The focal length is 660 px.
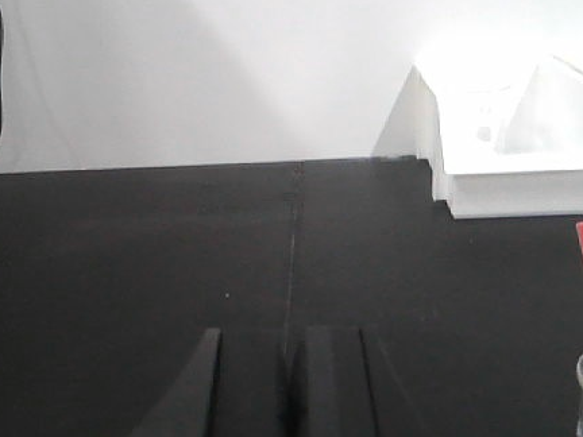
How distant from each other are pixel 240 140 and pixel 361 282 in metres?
0.352

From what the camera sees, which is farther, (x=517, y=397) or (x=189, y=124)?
(x=189, y=124)

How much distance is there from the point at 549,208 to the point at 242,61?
0.386 m

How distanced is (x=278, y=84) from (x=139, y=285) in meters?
0.348

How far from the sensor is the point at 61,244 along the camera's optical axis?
633 millimetres

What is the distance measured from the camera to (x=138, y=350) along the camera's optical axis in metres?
0.463

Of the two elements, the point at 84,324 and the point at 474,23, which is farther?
the point at 474,23

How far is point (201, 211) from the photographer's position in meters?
0.693

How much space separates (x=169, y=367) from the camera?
0.442 m

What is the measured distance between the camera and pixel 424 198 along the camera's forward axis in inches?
26.89

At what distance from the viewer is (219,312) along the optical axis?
0.503 metres

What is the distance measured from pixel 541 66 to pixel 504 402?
0.489m

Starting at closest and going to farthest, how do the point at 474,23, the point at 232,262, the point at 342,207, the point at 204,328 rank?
1. the point at 204,328
2. the point at 232,262
3. the point at 342,207
4. the point at 474,23

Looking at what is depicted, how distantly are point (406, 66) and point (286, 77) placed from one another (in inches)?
5.64

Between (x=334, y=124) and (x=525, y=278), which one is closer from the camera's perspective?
(x=525, y=278)

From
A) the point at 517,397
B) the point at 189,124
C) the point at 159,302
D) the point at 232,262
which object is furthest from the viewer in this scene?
the point at 189,124

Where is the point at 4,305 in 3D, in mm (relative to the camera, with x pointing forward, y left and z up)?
(533, 228, -69)

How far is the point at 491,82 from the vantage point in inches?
30.49

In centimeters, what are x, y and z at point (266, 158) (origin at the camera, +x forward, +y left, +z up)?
(83.3, 3.1, 7.6)

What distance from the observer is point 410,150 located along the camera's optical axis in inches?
32.39

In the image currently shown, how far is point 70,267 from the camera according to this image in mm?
588

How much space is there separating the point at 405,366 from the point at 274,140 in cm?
45.1

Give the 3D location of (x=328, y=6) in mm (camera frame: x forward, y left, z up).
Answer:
(764, -43, 245)
